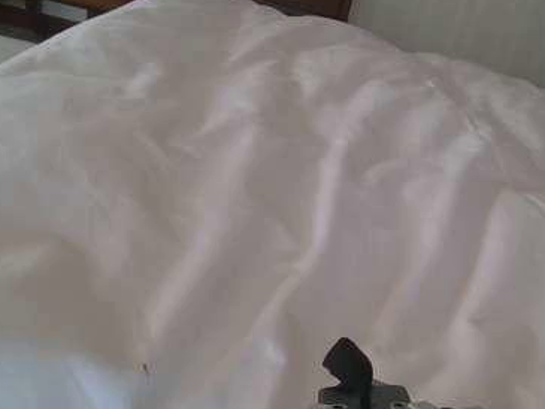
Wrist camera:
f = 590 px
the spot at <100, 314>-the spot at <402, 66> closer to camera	The spot at <100, 314>
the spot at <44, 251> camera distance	10.7 inches
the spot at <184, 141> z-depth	17.5 inches
